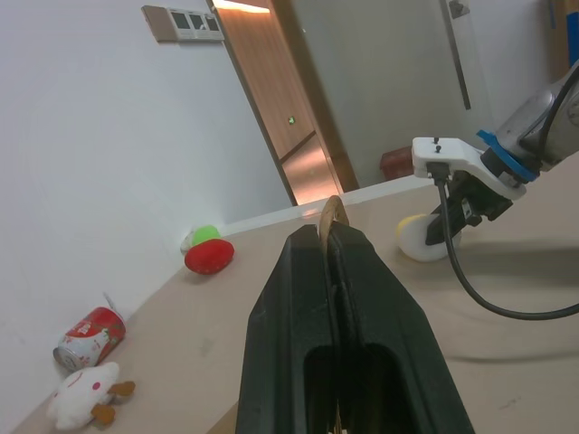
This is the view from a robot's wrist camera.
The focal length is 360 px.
> Guess how far the point at (472,334) is from the lens. (in centimetres) Reply in plain English.
The depth is 31 centimetres.
> Straight-line distance, the point at (471,338) to the point at (243,223) (centimetres)? Reply in plain English.
68 centimetres
> what depth is the point at (503,154) at
(in centimetres) Reply in plain English.
Roughly 31 centimetres from the viewpoint.
> Can you measure the point at (135,400) to the point at (503,154) (centimetres)? Reply in plain English.
Best guess: 47 centimetres.
> distance from camera to the point at (135,400) (centimetres)? Reply in plain English.
It's roughly 42 centimetres from the lens.
> Can you tell how far the point at (471,338) is from the camera (centimetres)? Reply in plain English.
Close to 31 centimetres.
> Estimate depth: the point at (123,353). (in centimetres) Reply in plain English.
It's roughly 54 centimetres from the lens.
